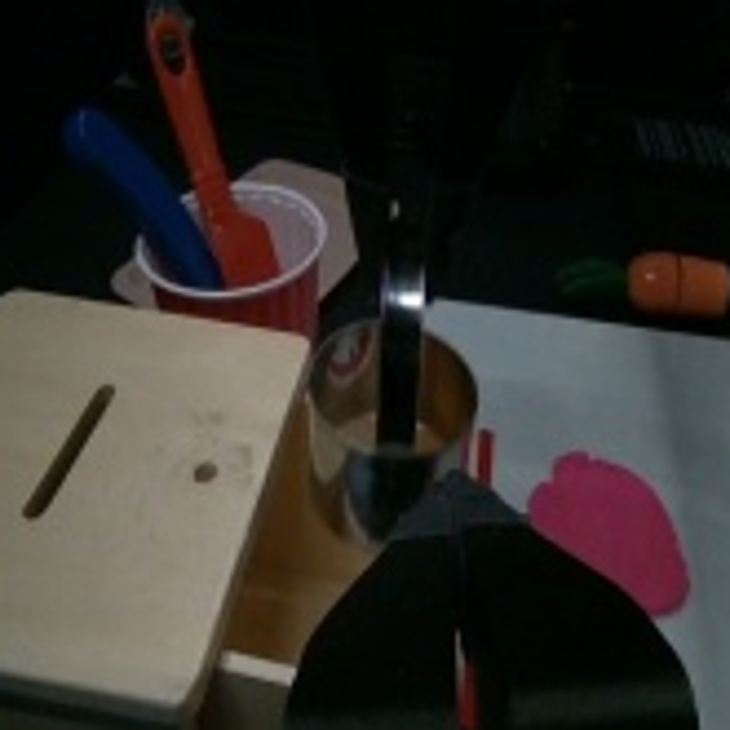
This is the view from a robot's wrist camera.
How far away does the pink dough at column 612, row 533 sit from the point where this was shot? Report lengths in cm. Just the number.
31.5
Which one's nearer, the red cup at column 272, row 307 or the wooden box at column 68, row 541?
wooden box
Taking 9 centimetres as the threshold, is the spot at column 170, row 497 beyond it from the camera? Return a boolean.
true
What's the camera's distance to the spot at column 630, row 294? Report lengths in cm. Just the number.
42.6
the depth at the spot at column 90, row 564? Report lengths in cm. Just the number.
19.5
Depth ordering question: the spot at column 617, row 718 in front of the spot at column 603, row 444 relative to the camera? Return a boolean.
true
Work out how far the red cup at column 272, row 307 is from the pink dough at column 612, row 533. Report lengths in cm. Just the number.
17.4
